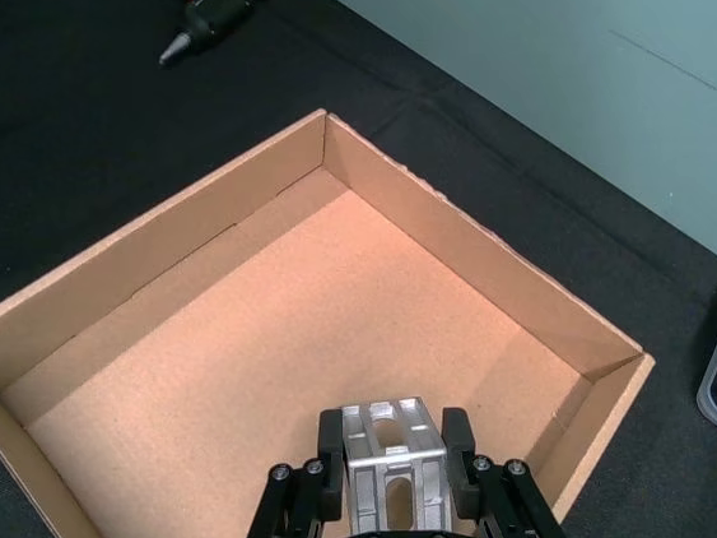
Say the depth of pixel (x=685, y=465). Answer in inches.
9.2
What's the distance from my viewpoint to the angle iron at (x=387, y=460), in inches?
5.7
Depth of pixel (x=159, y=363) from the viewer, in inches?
8.8
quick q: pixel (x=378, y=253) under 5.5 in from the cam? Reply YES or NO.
NO.
